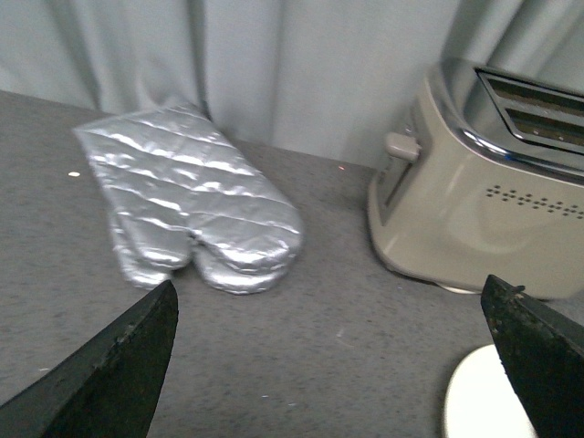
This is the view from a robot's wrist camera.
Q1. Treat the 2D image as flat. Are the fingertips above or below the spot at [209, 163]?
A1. below

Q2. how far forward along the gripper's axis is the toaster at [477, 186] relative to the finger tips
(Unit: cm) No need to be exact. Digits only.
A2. 19

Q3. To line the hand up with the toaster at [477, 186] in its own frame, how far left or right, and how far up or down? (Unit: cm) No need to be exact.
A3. right: 14, down: 5

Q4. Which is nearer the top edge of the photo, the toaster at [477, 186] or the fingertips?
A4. the toaster at [477, 186]

